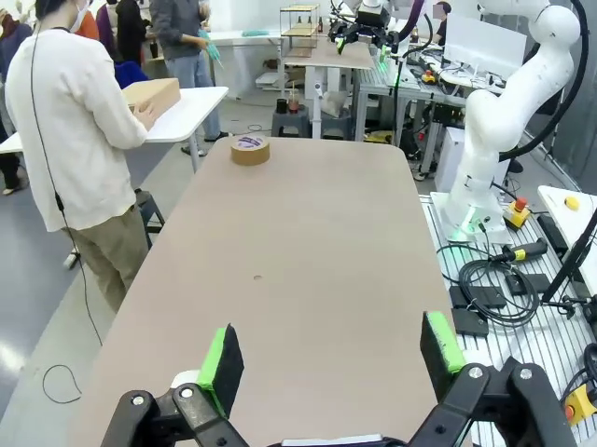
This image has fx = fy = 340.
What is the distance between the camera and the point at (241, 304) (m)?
0.571 m.
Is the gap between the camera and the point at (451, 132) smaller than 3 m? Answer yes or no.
Yes
